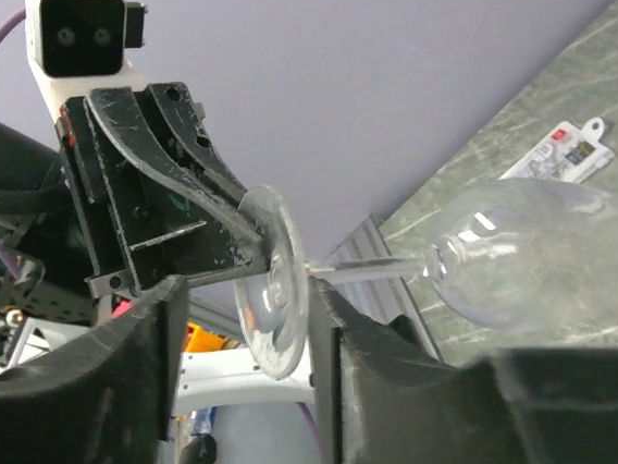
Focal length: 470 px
The depth of point (x=52, y=380) is 7 cm.
From the look of it, point (x=324, y=234) is 76 cm from the camera.
Point (x=436, y=136) sits 68 cm from the camera.
The distance between the camera and point (x=136, y=229) comes out to 21 cm.
